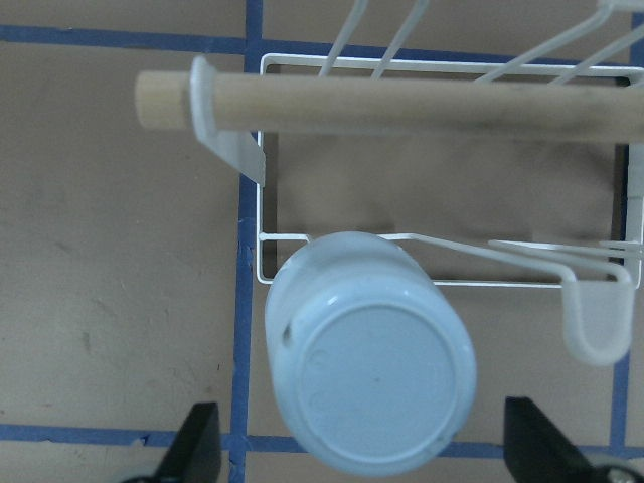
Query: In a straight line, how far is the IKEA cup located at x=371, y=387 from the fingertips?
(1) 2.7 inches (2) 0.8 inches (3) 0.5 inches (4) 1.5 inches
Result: 4
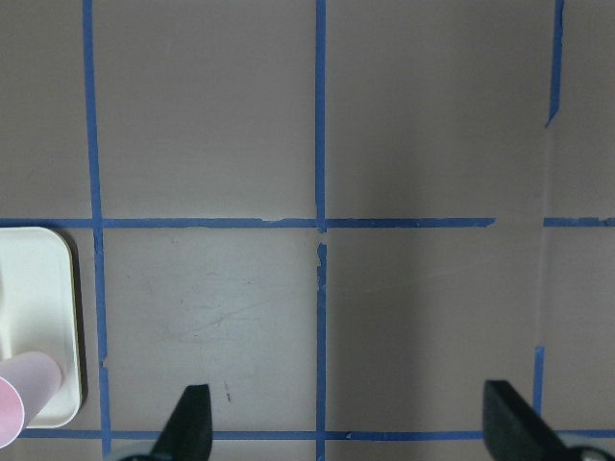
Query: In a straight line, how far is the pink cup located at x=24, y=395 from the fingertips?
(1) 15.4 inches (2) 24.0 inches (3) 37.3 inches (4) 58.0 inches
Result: 1
